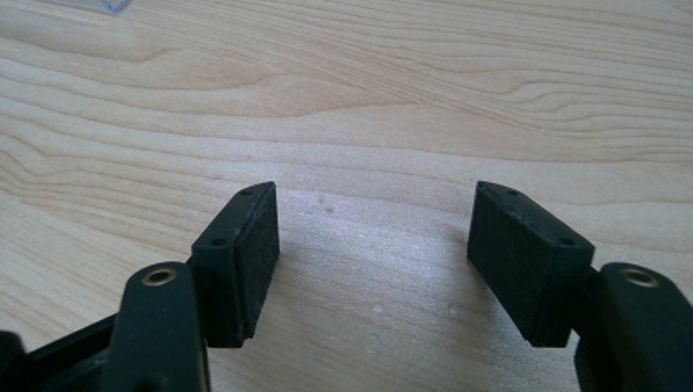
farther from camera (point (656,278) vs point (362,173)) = point (362,173)
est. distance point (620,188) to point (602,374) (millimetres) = 82
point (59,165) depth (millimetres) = 130
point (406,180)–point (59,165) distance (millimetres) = 127
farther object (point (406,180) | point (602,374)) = point (406,180)
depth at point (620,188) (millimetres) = 118
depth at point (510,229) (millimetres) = 78
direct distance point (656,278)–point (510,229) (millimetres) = 26
